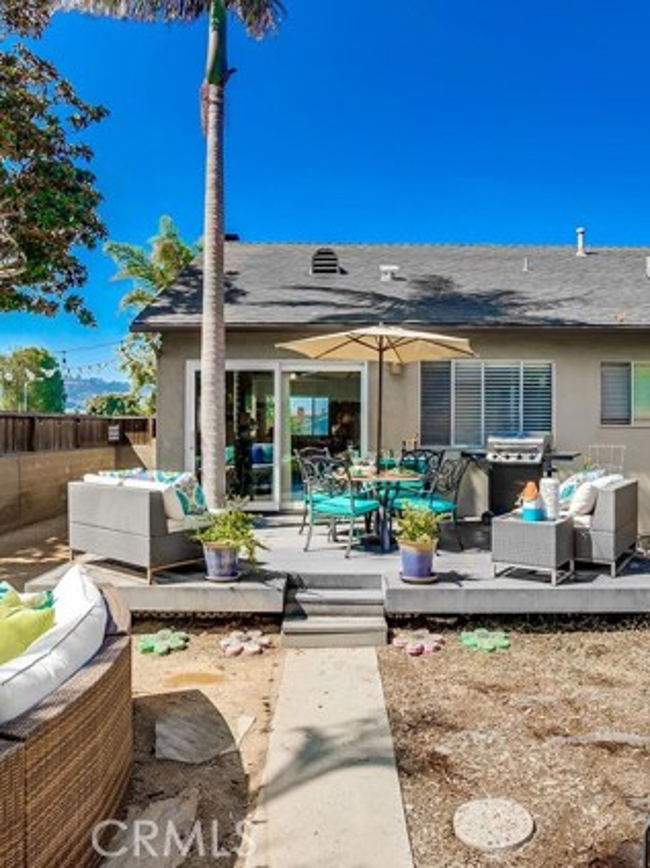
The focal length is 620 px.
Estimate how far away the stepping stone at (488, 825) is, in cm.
272.1
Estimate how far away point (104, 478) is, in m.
5.873
